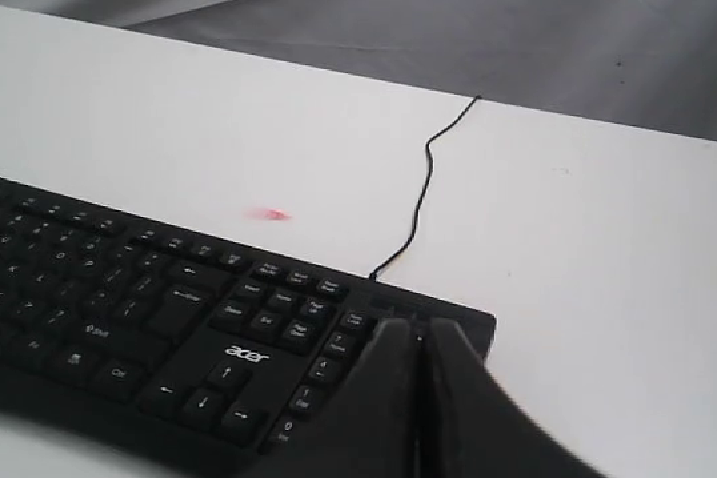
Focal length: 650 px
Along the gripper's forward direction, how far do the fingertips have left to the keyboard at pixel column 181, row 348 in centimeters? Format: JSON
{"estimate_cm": 17.8}
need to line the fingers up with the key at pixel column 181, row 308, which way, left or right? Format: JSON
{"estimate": "left"}
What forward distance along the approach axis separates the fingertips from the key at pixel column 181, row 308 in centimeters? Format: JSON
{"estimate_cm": 20.3}
